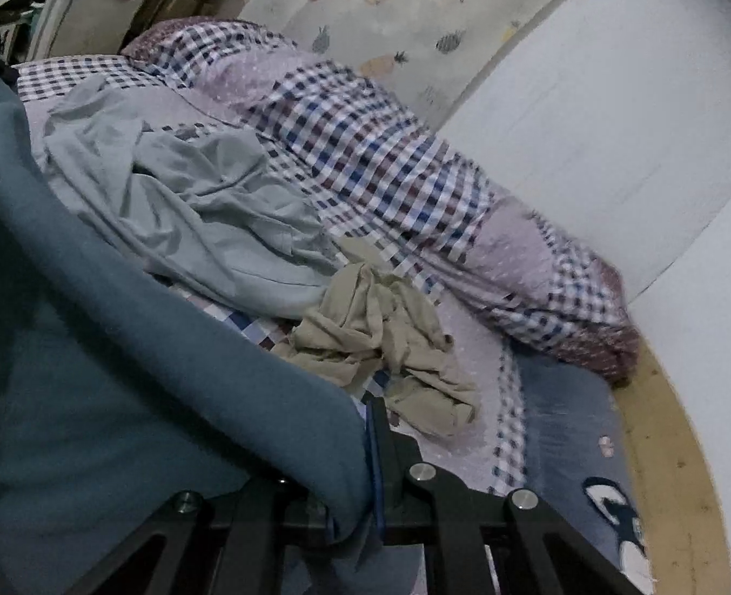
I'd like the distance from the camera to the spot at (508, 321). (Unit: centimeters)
80.8 centimeters.
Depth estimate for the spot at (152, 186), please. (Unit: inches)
13.8 inches.
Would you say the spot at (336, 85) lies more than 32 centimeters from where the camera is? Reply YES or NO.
YES.
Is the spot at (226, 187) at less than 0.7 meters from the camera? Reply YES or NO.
YES.
